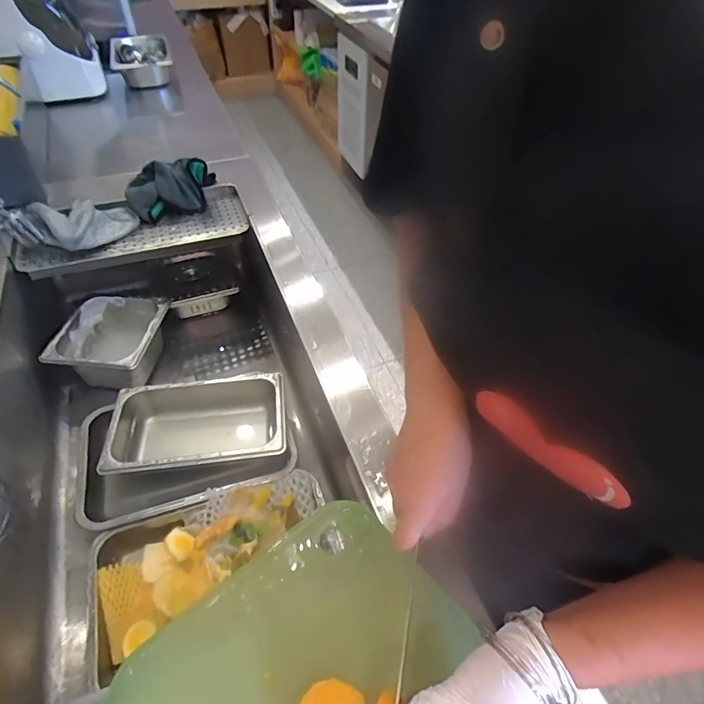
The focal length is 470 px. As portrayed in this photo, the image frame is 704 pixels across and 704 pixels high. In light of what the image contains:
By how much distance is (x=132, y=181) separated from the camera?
2.859ft

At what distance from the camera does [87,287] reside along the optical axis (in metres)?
0.907

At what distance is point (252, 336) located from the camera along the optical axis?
38.58 inches

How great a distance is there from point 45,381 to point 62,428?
0.302ft

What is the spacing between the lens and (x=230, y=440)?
730mm

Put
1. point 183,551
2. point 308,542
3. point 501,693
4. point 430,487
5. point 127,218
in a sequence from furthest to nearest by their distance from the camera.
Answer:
1. point 127,218
2. point 183,551
3. point 308,542
4. point 430,487
5. point 501,693

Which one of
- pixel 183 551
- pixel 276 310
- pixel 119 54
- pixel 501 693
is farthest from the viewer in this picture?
pixel 119 54

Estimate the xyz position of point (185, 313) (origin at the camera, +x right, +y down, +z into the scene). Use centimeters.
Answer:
(-32.8, -7.5, 91.4)

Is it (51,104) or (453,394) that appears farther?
(51,104)

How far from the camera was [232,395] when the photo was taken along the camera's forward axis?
29.20 inches

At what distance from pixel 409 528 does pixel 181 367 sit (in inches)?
23.89

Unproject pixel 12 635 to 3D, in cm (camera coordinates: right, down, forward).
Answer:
(-46.6, 38.9, 63.9)

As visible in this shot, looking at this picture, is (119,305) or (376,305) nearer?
(119,305)

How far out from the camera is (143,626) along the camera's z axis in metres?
0.536

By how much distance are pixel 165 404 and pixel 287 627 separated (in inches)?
17.12

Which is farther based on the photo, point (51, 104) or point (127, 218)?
point (51, 104)

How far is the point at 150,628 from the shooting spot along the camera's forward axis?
1.749 ft

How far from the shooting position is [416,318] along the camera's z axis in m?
0.376

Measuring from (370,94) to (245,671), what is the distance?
7.697 feet

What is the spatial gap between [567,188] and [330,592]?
37.5 centimetres

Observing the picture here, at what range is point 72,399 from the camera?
2.607 ft

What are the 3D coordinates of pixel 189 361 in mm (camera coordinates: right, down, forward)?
(-303, 18, 866)

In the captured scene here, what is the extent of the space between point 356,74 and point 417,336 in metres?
2.120
